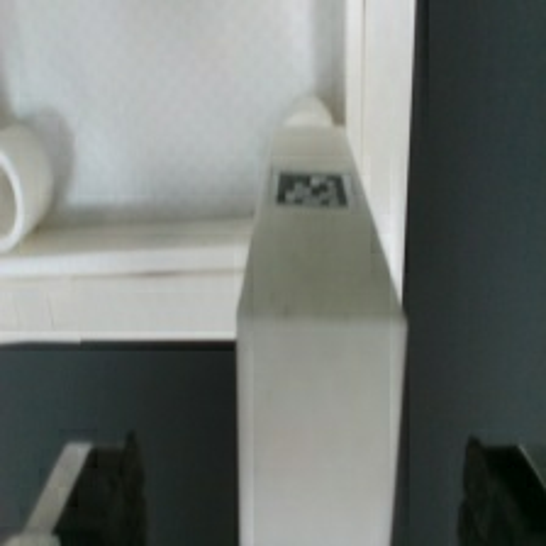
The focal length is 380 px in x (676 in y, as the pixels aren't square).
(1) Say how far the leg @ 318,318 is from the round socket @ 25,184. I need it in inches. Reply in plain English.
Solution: Looks like 7.8 inches.
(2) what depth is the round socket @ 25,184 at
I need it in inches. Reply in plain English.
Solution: Approximately 8.1 inches.
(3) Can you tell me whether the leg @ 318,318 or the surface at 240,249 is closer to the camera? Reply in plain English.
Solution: I'd say the leg @ 318,318.
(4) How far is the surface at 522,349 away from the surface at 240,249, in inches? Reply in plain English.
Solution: It's about 6.5 inches.
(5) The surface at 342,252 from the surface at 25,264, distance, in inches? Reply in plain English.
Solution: Close to 7.6 inches.
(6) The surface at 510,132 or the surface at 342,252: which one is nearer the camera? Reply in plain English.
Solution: The surface at 342,252, it seems.
